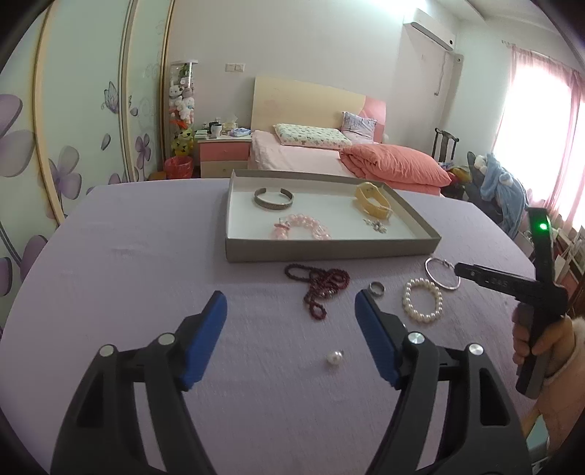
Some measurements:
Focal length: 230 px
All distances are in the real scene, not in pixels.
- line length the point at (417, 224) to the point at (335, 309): 0.253 m.
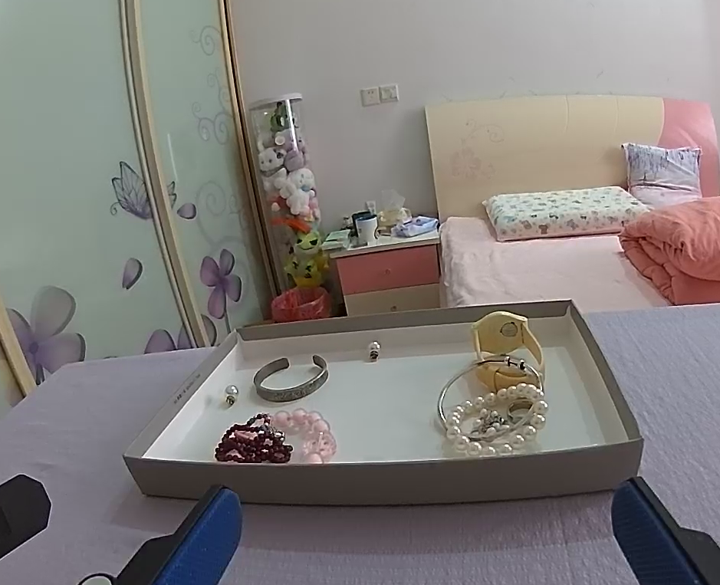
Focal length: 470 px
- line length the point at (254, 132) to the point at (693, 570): 2.252 m.
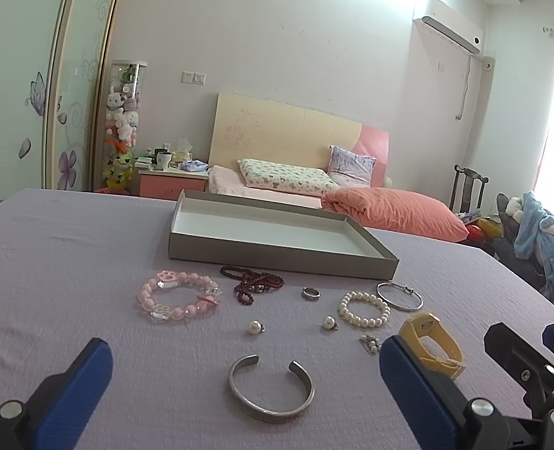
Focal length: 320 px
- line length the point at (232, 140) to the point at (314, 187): 0.713 m.
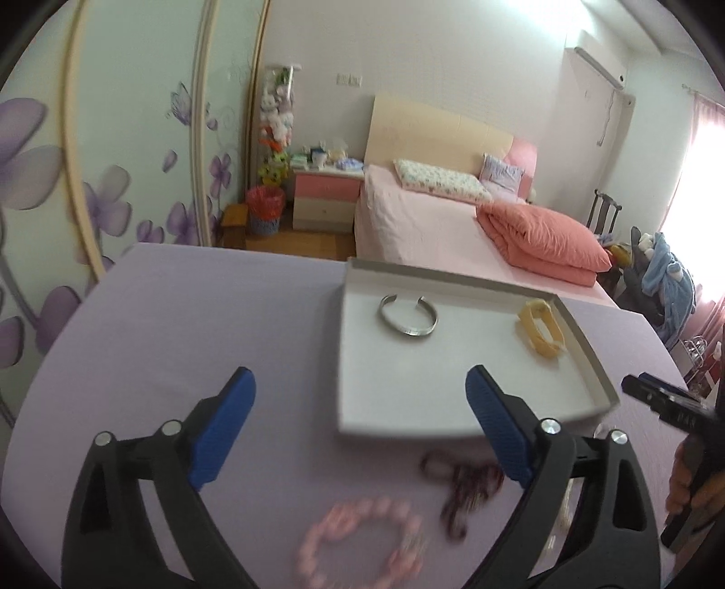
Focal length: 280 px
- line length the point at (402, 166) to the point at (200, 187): 1.284 m.
